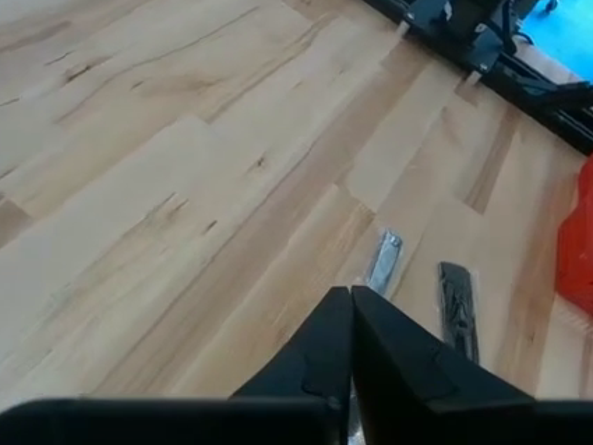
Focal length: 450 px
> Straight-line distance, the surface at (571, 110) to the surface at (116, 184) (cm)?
About 54.1 centimeters
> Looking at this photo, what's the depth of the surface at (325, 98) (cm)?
About 44.5 centimeters
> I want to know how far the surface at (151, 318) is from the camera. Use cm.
About 27.7 centimeters
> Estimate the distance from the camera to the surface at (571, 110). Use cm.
About 55.6 centimeters
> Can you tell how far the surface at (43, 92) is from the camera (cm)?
About 34.2 centimeters
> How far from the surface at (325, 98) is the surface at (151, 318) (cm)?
About 27.3 centimeters
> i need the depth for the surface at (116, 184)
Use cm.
About 31.9 centimeters
